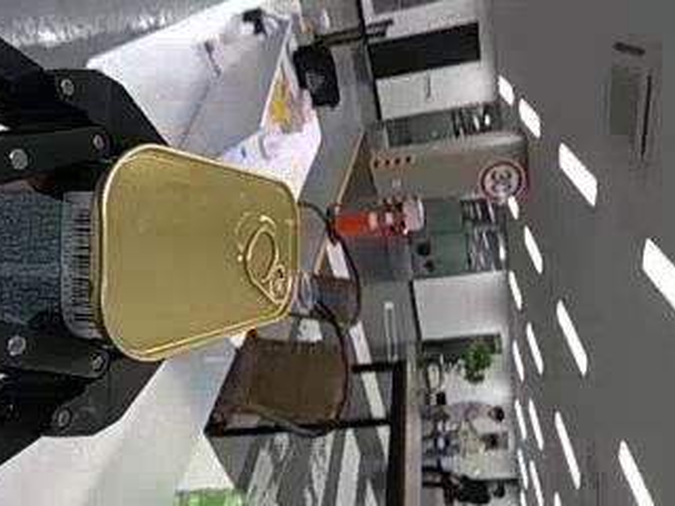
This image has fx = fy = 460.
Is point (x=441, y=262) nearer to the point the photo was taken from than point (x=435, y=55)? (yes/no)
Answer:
No.
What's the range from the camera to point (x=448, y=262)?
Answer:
1202 centimetres.
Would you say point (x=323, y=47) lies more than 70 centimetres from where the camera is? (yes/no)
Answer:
Yes.
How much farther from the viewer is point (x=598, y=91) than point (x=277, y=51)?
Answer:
331 centimetres.
